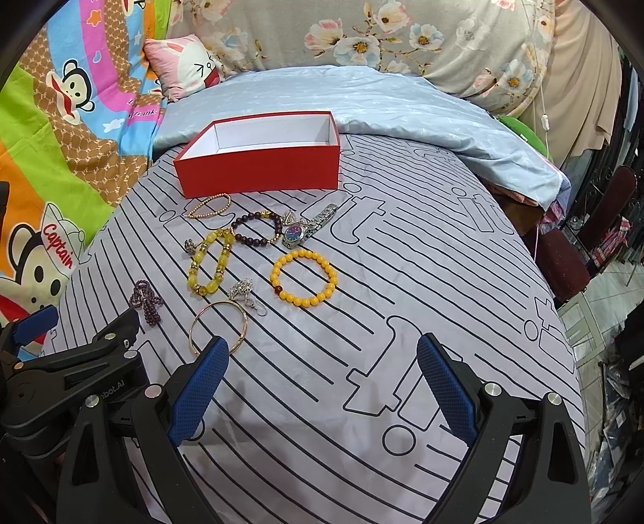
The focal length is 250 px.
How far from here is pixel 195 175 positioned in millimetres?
293

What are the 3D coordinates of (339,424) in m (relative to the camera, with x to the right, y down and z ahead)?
(0.011, 0.111, 0.157)

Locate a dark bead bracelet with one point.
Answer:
(241, 238)

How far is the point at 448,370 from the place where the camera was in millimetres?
80

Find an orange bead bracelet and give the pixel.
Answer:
(304, 300)

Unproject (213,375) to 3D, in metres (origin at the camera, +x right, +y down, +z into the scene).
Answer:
(-0.047, 0.044, 0.092)

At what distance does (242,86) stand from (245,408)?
39.58 inches

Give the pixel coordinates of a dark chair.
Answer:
(604, 217)

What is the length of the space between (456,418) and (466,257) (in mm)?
238

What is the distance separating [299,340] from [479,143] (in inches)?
23.43

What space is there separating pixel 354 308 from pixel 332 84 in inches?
35.59

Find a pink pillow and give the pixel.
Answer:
[185, 65]

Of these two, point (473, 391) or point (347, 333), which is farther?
point (347, 333)

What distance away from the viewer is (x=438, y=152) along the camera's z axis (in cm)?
44.9

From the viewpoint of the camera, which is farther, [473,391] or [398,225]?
[398,225]

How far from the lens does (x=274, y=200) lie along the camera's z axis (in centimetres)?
31.2

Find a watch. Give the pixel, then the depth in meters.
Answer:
(296, 236), 0.263 meters

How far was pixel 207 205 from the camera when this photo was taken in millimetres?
311

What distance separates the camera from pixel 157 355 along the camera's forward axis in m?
0.181

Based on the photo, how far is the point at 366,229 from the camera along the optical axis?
283 mm

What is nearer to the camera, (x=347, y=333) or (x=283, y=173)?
(x=347, y=333)

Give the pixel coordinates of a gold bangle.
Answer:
(193, 330)

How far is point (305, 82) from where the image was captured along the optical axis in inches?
29.23
